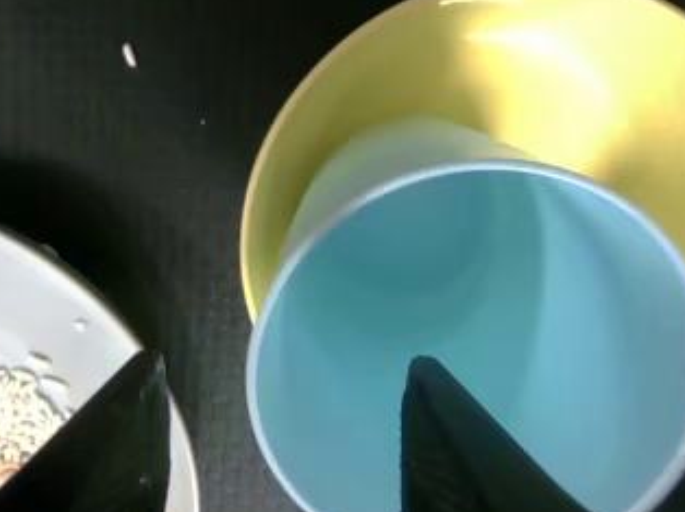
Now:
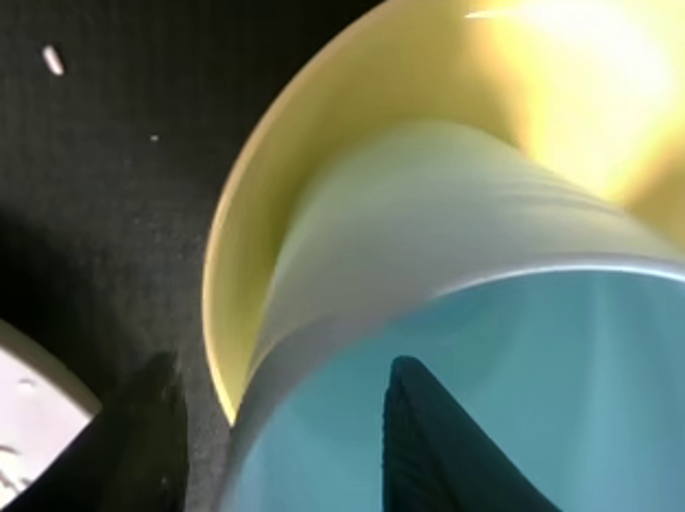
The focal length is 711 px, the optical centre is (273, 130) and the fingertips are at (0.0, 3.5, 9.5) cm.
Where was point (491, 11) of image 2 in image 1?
[475, 35]
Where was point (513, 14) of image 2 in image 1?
[492, 39]
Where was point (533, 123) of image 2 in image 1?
[505, 123]
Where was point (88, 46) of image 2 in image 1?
[158, 46]
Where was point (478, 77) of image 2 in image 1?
[463, 87]
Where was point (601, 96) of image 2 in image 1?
[557, 108]
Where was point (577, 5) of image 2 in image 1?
[536, 31]
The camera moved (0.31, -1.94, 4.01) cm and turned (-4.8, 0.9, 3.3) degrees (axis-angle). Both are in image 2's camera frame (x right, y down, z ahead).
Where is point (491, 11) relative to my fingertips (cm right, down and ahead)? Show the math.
In image 1: (475, 35)
Lens distortion: small
Without the rotation = (475, 35) rotated by (4.8, -0.9, -3.3) degrees = (458, -37)
Disparity in y = -37 - 11 = -48 px
Pixels from centre = -37 - 130 = -167 px
Depth = (focal length * move down - pixels from centre * move ahead) / disparity = (711 * (-1.94) - (-167) * 4.01) / (-48) = (-1379.34 - (-669.67)) / (-48) = -709.67 / (-48) = 14.8 cm
Right of the camera = (x - centre x) * depth / focal length = (491 - 273) * 14.8 / 711 = 4.5 cm
Down from the camera = (y - centre y) * depth / focal length = (11 - 130) * 14.8 / 711 = -2.5 cm
Offset = (right, down, depth) - fingertips = (4.5, -2.5, 14.8) - (0.0, 3.5, 9.5) = (4.5, -6.0, 5.3) cm
Between the fingers? no
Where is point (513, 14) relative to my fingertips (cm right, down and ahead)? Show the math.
In image 1: (492, 39)
Lens distortion: small
Without the rotation = (492, 39) rotated by (4.8, -0.9, -3.3) degrees = (476, -34)
Disparity in y = -34 - 14 = -48 px
Pixels from centre = -34 - 130 = -164 px
Depth = (focal length * move down - pixels from centre * move ahead) / disparity = (711 * (-1.94) - (-164) * 4.01) / (-48) = (-1379.34 - (-657.64)) / (-48) = -721.7 / (-48) = 15.0 cm
Right of the camera = (x - centre x) * depth / focal length = (513 - 273) * 15.0 / 711 = 5.1 cm
Down from the camera = (y - centre y) * depth / focal length = (14 - 130) * 15.0 / 711 = -2.4 cm
Offset = (right, down, depth) - fingertips = (5.1, -2.4, 15.0) - (0.0, 3.5, 9.5) = (5.1, -5.9, 5.5) cm
Between the fingers? no
